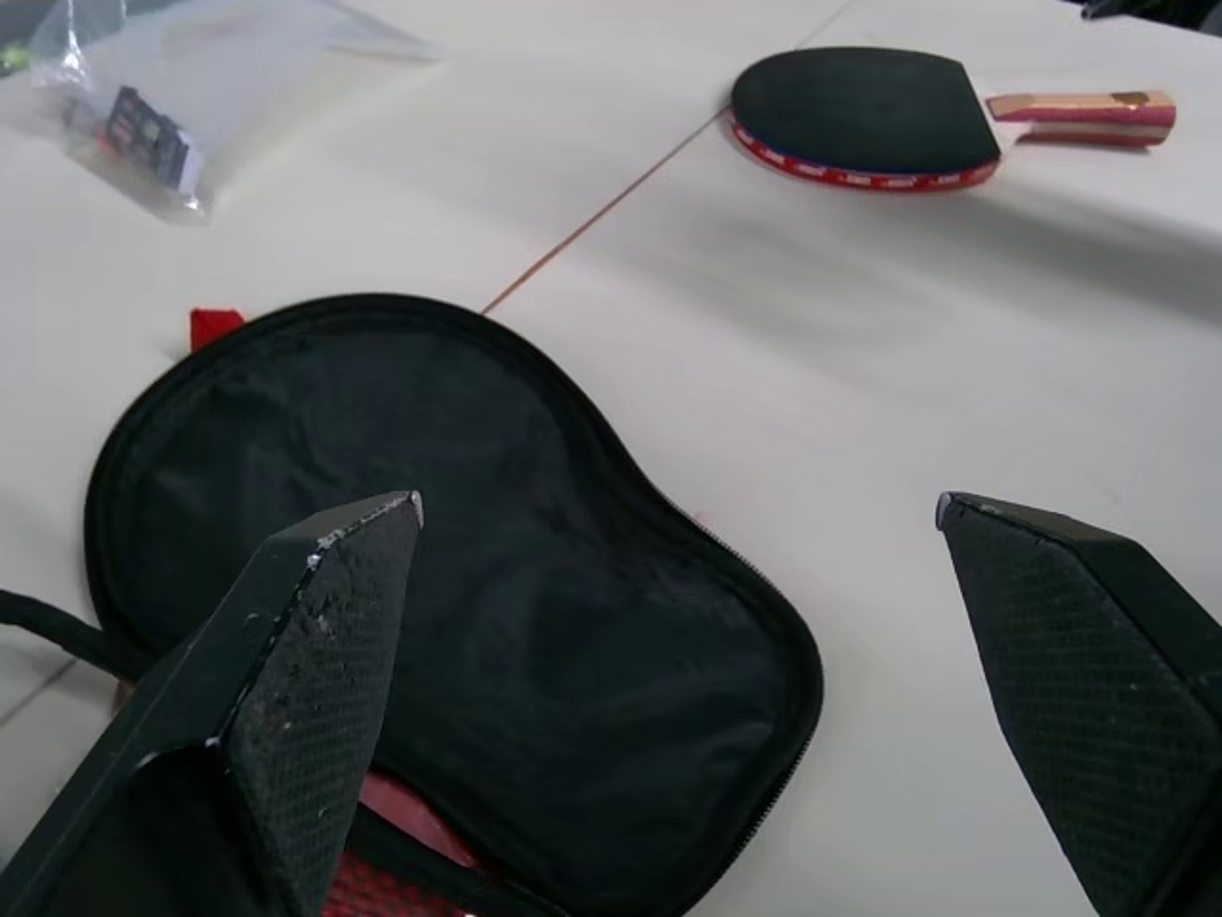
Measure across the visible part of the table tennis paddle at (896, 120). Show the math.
True size ≈ 25.3 cm
Edge pixels: (732, 104), (1152, 146)
Apparent size = √((1152 - 732)² + (146 - 104)²) = 422 px
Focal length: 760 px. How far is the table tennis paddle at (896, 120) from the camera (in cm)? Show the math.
Depth = focal length · true size / apparent size = 760 · 25.3 / 422 = 45.6 cm
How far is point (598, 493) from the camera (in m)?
0.275
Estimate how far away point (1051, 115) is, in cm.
43.8
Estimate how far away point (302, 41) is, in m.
0.465
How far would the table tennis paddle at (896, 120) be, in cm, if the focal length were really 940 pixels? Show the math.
Depth = focal length · true size / apparent size = 940 · 25.3 / 422 = 56.4 cm
